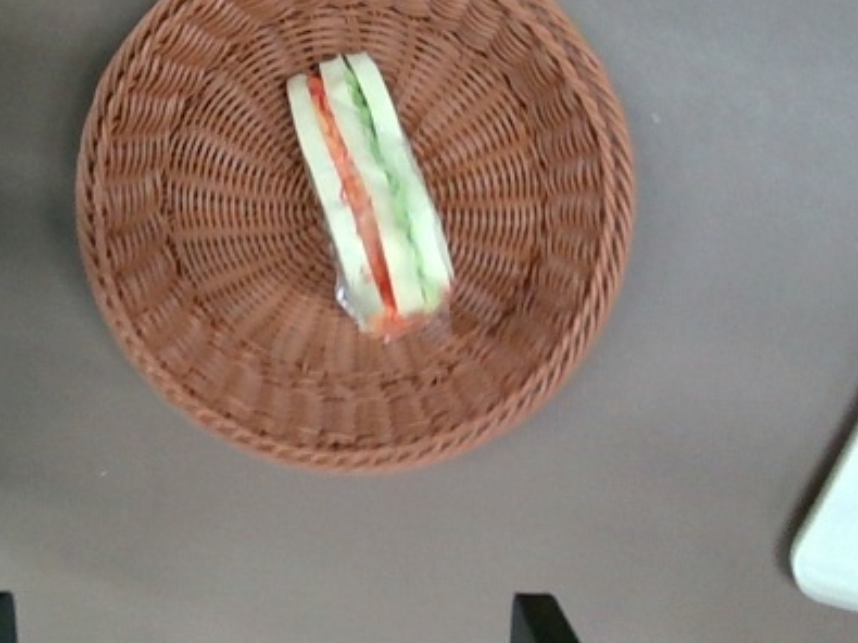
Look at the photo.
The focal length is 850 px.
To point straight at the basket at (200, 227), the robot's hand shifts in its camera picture up.
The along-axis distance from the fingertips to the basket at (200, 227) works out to 34.5 cm.
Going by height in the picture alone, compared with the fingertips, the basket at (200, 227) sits higher.
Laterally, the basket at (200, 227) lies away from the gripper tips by 6.4 cm to the left.
